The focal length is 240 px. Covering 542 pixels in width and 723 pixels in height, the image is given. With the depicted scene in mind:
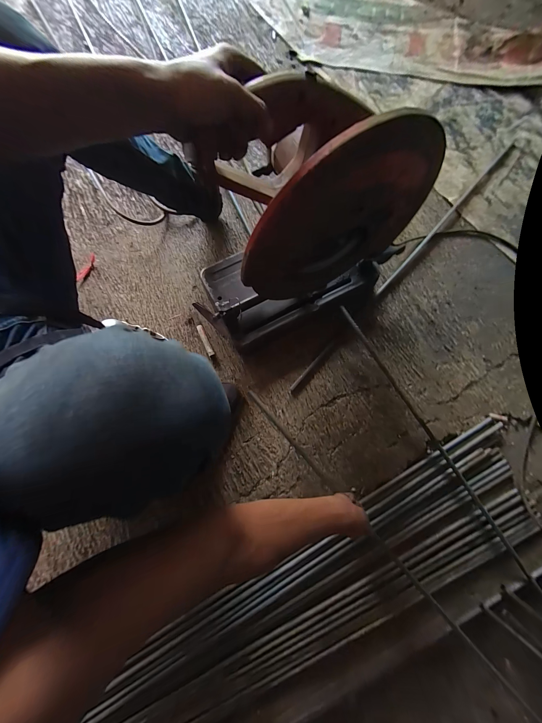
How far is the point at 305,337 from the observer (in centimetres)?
71.5

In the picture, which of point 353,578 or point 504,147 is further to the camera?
point 504,147

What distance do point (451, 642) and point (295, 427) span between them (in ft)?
1.900

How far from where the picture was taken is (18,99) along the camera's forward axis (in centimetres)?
23.3

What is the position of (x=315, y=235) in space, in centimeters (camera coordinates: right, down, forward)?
(7.0, -19.8, 38.3)

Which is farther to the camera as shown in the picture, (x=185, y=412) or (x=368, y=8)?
(x=368, y=8)

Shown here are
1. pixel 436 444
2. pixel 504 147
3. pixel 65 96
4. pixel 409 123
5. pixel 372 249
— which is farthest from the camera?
pixel 504 147

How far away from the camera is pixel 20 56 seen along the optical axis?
213 millimetres

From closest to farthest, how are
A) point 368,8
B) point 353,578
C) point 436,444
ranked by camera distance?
point 353,578
point 436,444
point 368,8

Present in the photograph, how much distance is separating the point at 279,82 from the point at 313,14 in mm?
1335

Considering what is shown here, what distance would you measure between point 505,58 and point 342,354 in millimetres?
1369

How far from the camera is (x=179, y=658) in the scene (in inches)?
21.28

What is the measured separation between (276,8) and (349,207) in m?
1.425

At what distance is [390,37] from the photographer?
96.3 centimetres

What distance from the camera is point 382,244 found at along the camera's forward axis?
1.743ft

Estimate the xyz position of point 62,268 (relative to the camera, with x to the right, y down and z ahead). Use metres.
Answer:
(-0.313, -0.140, 0.366)

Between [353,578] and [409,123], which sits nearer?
[409,123]

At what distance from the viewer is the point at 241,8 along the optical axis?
3.377 feet

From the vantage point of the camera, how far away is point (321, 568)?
58.7 centimetres

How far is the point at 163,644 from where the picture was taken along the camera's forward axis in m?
0.544

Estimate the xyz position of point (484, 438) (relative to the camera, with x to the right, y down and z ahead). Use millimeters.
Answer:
(579, 208, 662)

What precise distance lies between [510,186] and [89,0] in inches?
71.91

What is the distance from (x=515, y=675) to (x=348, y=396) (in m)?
0.781
